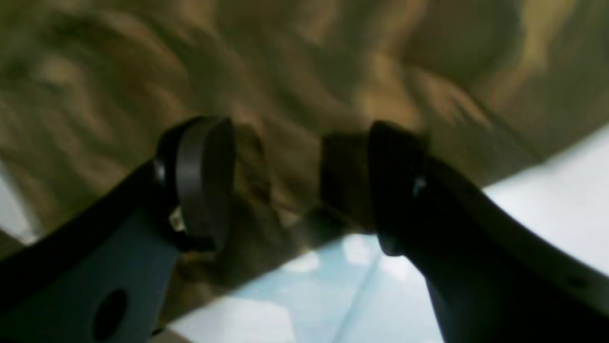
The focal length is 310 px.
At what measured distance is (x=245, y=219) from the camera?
154 mm

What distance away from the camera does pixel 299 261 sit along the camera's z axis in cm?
15.2

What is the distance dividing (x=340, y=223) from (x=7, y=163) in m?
0.218

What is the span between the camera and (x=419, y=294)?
139 mm

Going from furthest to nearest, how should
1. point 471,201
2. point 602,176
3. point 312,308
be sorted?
point 312,308 > point 602,176 > point 471,201

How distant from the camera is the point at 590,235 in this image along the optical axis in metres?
0.116

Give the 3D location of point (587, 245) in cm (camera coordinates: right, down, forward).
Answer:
(10.6, 2.8, 11.7)

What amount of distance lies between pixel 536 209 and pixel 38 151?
26.2 centimetres

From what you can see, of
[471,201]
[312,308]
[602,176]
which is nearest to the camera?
[471,201]

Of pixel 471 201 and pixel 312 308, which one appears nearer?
pixel 471 201

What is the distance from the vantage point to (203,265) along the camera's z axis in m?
0.169

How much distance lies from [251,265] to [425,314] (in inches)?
3.37

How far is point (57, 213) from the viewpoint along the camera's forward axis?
0.637ft

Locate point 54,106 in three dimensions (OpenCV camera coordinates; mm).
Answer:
(-145, -38, 174)

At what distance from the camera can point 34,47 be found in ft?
0.549

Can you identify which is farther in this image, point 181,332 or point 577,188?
point 181,332

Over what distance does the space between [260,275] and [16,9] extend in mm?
198

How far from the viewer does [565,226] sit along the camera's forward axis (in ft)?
0.387

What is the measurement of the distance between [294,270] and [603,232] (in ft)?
0.405

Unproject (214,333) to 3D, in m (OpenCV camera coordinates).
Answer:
(-0.052, 0.094, 0.178)

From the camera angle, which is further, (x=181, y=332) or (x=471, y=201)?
(x=181, y=332)

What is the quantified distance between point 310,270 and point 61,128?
0.538 feet

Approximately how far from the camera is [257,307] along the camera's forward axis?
0.542ft
